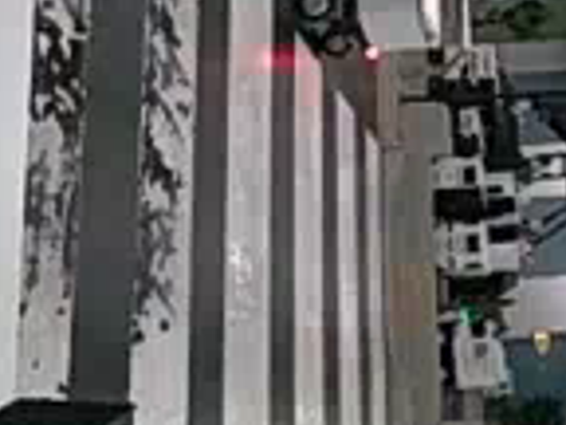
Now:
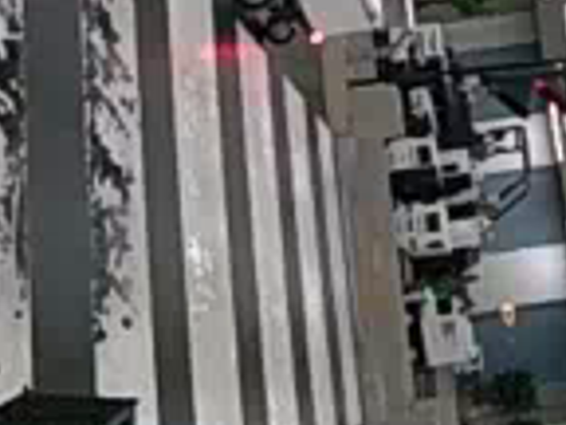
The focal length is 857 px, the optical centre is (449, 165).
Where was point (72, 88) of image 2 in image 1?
[131, 90]
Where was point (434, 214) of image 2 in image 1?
[475, 235]
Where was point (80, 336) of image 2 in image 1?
[117, 337]
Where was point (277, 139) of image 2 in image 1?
[325, 151]
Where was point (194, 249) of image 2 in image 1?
[236, 256]
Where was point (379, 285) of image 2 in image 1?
[414, 302]
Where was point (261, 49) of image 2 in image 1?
[316, 60]
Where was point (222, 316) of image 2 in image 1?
[257, 325]
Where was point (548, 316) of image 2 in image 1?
out of view
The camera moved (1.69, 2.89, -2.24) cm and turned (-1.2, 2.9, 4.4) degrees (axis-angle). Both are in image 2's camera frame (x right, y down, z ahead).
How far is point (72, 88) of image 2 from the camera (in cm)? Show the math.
In image 1: (131, 90)
Lens distortion: small
Without the rotation = (131, 90) rotated by (1.2, -2.9, -4.4) degrees = (74, 97)
Parallax in y = 97 - 88 = 9 px, too small to triangulate
Depth ≈ 248.0 cm
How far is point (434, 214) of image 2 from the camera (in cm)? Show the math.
In image 1: (475, 235)
Lens distortion: small
Without the rotation = (475, 235) rotated by (1.2, -2.9, -4.4) degrees = (436, 216)
Parallax in x = 436 - 434 = 2 px, too small to triangulate
Depth ≈ 938.7 cm
